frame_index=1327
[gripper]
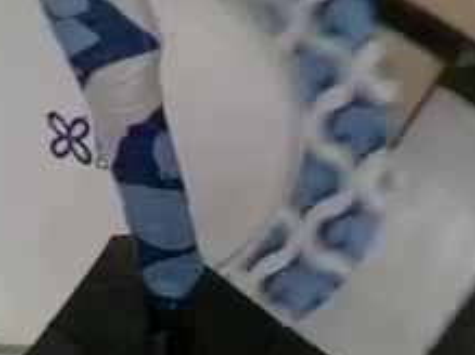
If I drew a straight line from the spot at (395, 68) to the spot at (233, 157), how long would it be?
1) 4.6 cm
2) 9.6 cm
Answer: 2) 9.6 cm
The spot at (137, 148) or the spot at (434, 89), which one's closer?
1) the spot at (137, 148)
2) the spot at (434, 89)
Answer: 1) the spot at (137, 148)
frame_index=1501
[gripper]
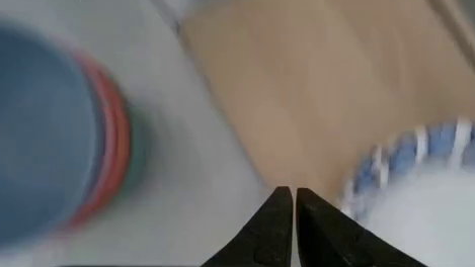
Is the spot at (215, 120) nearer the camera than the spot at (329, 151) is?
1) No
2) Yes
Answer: 1) No
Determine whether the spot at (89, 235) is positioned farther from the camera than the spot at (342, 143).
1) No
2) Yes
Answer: 2) Yes
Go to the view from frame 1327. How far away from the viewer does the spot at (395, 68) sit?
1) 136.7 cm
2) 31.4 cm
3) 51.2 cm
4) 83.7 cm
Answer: 2) 31.4 cm
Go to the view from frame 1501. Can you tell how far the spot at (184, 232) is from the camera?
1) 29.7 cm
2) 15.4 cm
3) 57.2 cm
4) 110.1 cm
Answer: 1) 29.7 cm
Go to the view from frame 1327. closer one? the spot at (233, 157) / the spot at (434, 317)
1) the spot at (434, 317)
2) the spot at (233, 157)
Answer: 2) the spot at (233, 157)
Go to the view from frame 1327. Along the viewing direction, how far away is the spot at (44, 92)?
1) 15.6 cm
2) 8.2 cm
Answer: 1) 15.6 cm
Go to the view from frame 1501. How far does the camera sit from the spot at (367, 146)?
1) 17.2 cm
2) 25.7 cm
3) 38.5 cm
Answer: 2) 25.7 cm
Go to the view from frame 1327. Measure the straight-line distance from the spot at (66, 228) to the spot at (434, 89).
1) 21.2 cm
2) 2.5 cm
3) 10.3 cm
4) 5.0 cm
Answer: 1) 21.2 cm
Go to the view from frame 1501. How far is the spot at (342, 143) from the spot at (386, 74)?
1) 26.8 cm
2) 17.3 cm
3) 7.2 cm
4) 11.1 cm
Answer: 3) 7.2 cm
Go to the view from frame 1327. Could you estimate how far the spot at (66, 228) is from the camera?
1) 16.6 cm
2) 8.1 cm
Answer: 1) 16.6 cm
